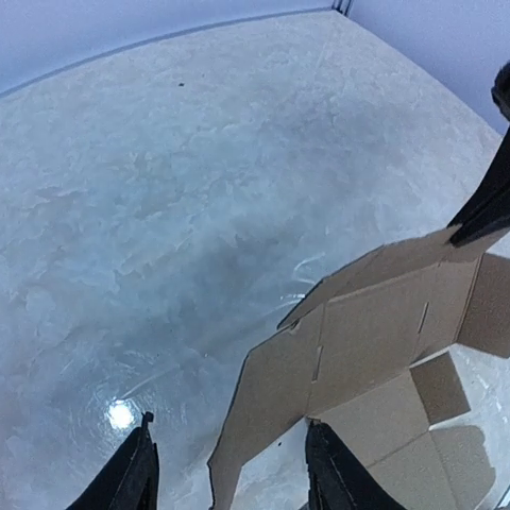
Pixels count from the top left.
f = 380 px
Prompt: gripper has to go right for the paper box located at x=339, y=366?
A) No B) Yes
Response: B

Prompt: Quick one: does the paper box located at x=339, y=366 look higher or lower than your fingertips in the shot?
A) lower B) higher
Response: B

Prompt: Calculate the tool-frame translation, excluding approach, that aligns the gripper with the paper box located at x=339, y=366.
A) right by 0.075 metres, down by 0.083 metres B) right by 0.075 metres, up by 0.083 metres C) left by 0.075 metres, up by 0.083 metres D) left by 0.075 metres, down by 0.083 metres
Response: A

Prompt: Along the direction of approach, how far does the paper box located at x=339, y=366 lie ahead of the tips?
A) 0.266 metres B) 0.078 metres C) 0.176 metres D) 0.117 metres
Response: D

